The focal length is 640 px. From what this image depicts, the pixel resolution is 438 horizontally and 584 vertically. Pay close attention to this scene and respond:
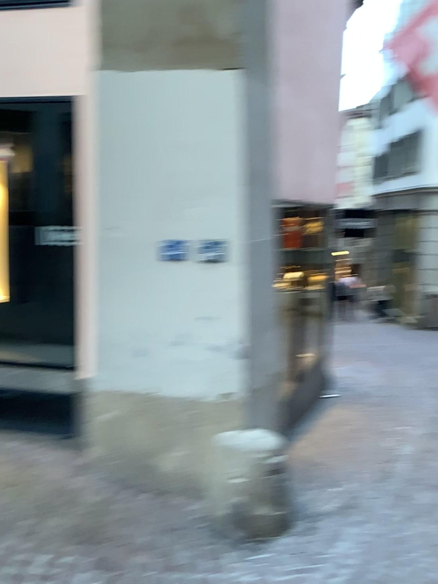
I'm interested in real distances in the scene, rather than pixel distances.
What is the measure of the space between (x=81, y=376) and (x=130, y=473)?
27.3 inches

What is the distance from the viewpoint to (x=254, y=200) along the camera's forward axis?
11.7ft

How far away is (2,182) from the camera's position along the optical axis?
4.68 m

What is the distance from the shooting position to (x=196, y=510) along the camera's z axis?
11.6ft

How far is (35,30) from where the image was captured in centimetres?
391

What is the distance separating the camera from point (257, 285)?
11.8 ft

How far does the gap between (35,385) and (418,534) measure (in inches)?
98.7

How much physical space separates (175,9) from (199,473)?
8.64 ft

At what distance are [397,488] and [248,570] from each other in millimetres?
1715

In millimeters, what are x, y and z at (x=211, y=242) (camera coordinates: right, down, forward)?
(-39, -278, 3636)

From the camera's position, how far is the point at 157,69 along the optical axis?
363cm

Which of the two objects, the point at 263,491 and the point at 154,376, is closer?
the point at 263,491

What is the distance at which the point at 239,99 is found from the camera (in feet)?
11.6

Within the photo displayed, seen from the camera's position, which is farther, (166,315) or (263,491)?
(166,315)

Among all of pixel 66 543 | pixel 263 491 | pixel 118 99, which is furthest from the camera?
pixel 118 99

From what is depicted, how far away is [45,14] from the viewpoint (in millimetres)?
3896

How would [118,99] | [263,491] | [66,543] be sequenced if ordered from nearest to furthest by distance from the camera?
1. [66,543]
2. [263,491]
3. [118,99]

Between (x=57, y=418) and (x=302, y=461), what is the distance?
73.7 inches

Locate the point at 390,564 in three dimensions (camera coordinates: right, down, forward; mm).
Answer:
(863, 1367, 3215)

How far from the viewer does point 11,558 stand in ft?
9.80

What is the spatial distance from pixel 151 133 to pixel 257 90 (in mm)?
651

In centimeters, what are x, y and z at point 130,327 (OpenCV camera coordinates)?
(-52, 21, 382)

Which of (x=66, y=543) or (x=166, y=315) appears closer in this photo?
(x=66, y=543)
